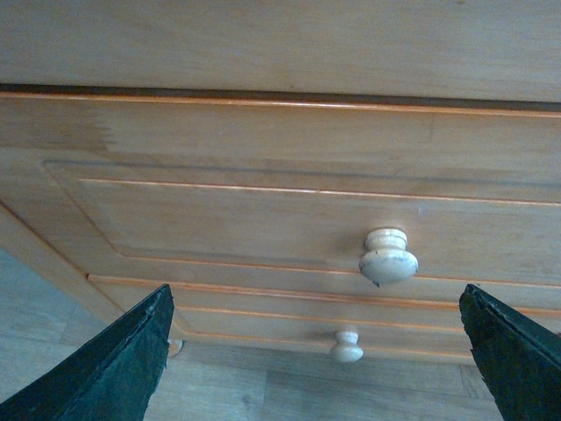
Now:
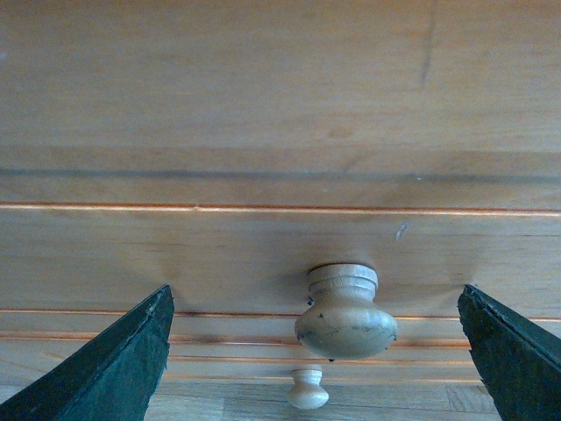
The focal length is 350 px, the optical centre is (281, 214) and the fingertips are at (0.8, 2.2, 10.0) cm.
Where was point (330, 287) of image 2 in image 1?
[380, 240]
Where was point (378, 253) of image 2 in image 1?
[408, 222]
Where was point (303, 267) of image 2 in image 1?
[364, 230]
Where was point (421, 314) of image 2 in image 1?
[432, 274]
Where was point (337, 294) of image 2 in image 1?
[384, 243]
